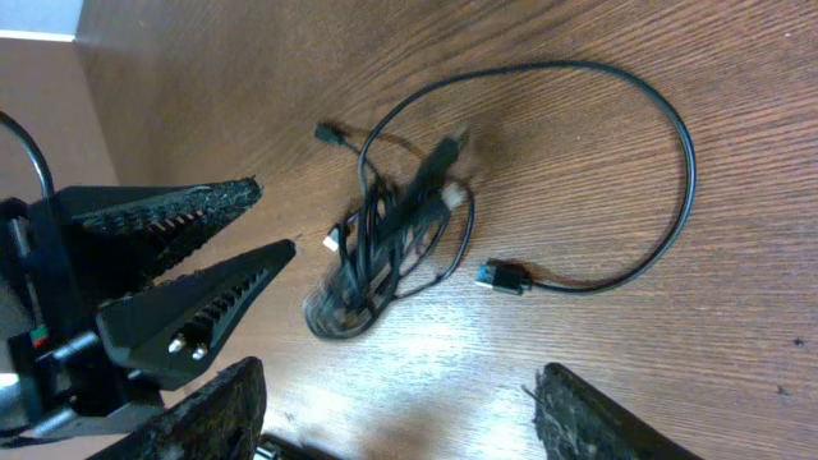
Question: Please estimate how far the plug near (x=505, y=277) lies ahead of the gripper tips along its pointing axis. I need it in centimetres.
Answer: Around 13.7 centimeters forward.

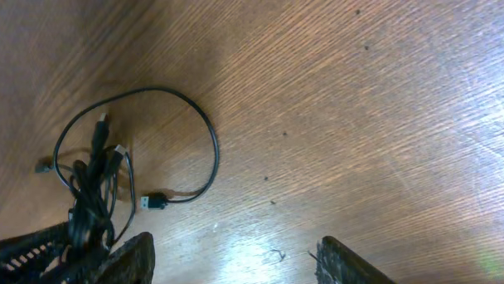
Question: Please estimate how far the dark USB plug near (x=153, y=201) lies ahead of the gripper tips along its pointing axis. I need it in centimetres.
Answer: Around 15.7 centimeters forward.

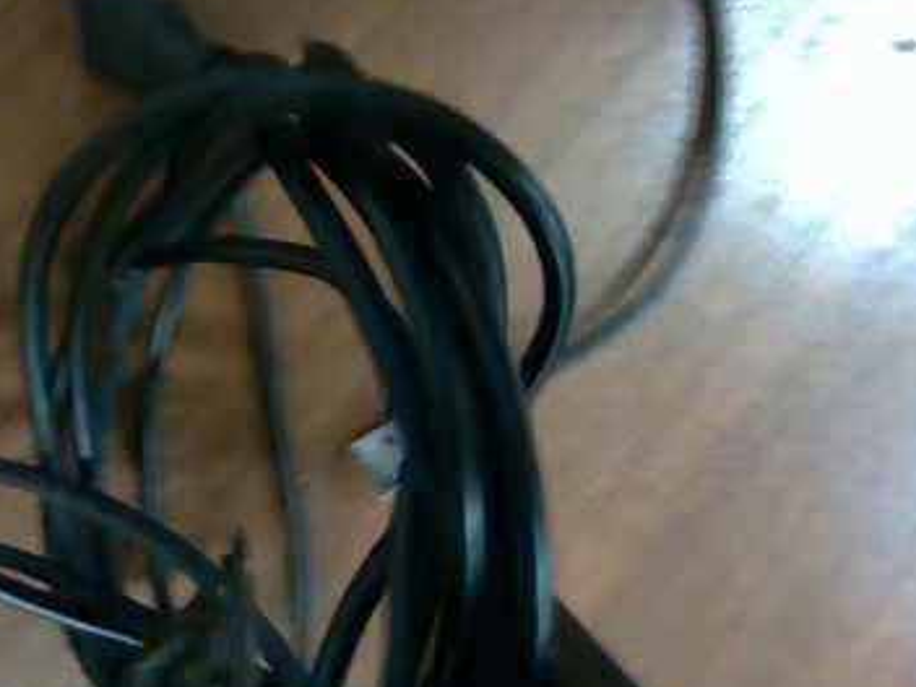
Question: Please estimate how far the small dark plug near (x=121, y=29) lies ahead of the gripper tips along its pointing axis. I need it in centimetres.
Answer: Around 8.0 centimeters forward.

